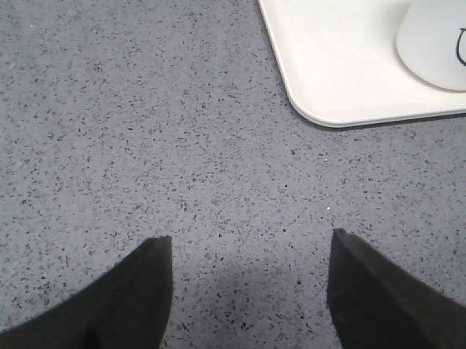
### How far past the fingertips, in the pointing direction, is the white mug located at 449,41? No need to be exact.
20 centimetres more.

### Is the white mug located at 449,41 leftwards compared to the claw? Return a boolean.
false

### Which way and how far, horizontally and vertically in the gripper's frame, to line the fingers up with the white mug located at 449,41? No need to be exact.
The gripper should go 15 centimetres to the right and 6 centimetres up.

